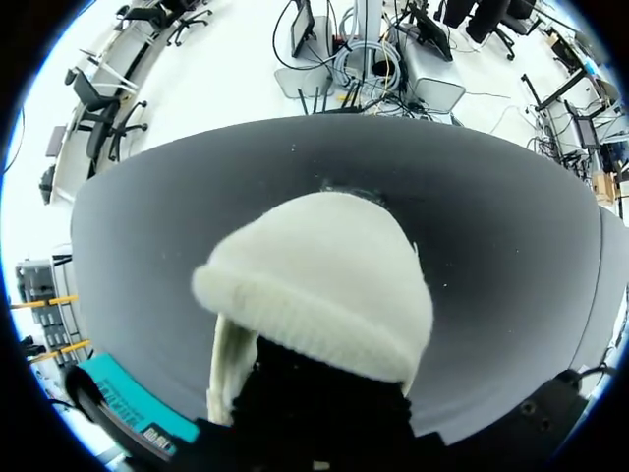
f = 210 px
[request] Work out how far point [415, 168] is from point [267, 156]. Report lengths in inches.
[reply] 4.4
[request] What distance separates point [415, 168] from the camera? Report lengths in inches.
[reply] 5.3
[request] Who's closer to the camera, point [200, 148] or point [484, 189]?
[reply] point [484, 189]
